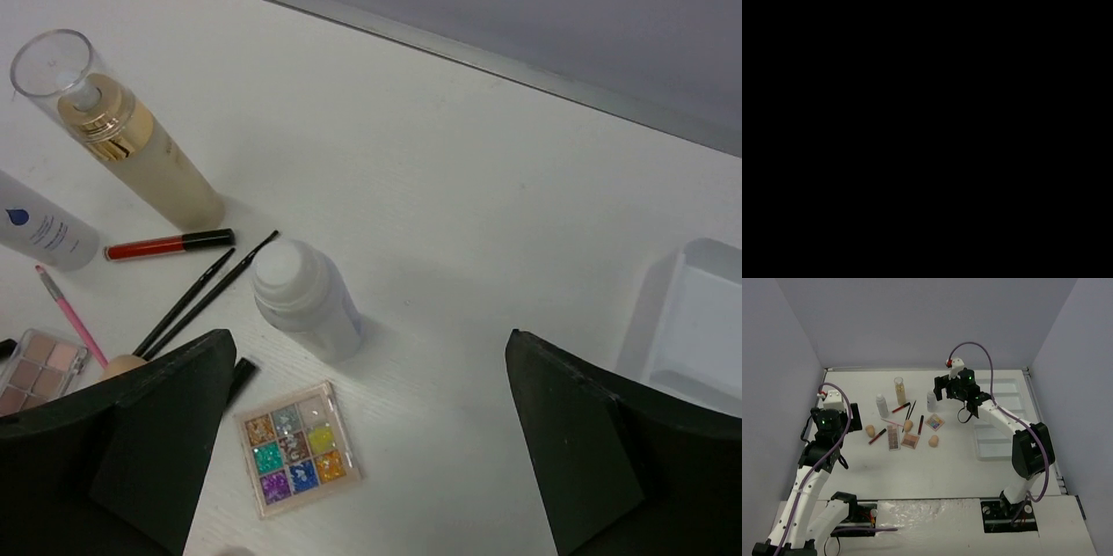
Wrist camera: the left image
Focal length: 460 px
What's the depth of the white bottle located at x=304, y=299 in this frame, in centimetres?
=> 19.7 cm
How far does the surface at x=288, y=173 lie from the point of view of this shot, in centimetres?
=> 37.8 cm
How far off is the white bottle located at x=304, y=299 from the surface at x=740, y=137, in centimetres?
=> 39.5 cm
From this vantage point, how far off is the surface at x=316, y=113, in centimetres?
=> 39.4 cm
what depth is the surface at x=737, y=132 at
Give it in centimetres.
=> 37.2 cm
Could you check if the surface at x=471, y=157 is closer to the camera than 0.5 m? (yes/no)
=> Yes
